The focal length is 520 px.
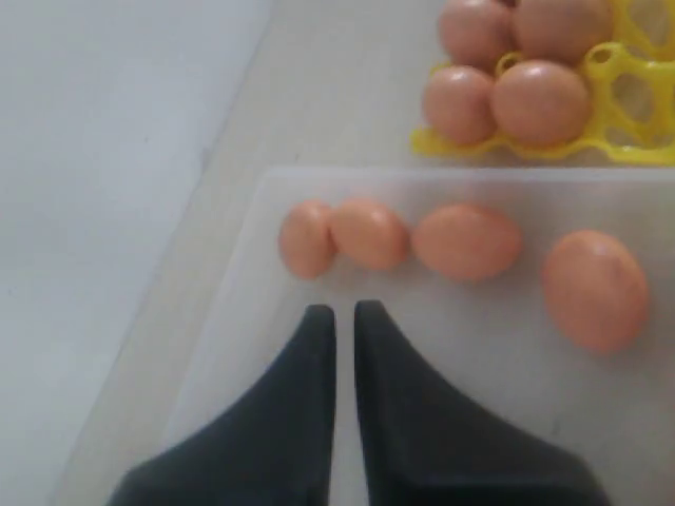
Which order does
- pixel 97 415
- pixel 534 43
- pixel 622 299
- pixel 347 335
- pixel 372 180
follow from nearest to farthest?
pixel 347 335 → pixel 622 299 → pixel 534 43 → pixel 372 180 → pixel 97 415

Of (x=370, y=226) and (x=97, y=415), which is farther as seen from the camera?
(x=97, y=415)

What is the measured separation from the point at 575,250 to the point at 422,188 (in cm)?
12.1

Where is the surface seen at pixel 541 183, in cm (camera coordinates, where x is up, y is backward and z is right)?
(2.6, -29.8, 11.8)

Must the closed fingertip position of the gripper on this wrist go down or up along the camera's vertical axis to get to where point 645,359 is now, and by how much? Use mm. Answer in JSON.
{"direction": "down", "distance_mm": 28}

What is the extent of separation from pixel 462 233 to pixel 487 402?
0.089 m

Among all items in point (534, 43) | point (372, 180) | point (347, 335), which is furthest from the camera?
point (372, 180)

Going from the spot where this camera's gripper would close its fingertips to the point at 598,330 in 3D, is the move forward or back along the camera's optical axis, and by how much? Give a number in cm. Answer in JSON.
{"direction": "forward", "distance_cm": 11.0}

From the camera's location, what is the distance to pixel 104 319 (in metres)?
0.439

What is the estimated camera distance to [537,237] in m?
0.289

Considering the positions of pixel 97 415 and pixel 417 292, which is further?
pixel 97 415

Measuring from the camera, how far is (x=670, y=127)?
0.255 meters

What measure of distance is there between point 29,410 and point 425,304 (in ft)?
1.039

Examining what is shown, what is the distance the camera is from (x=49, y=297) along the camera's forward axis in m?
0.396

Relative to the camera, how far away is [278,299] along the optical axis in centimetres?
37.6

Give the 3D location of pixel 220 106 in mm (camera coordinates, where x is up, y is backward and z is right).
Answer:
(115, -489, -107)

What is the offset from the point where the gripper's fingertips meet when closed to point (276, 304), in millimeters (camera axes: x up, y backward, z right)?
(-22, -255, -44)

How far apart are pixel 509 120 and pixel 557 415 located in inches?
5.89

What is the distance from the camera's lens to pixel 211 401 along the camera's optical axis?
37.4 centimetres

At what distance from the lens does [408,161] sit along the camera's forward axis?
14.02 inches

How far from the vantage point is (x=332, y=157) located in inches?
15.81

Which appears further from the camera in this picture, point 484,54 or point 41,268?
point 41,268

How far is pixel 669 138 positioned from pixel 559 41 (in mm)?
73

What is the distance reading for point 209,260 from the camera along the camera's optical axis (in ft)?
1.426

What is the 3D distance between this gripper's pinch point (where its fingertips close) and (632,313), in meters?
0.165

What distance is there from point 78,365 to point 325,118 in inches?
11.21

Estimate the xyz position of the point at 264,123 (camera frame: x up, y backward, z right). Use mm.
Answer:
(95, -465, -64)
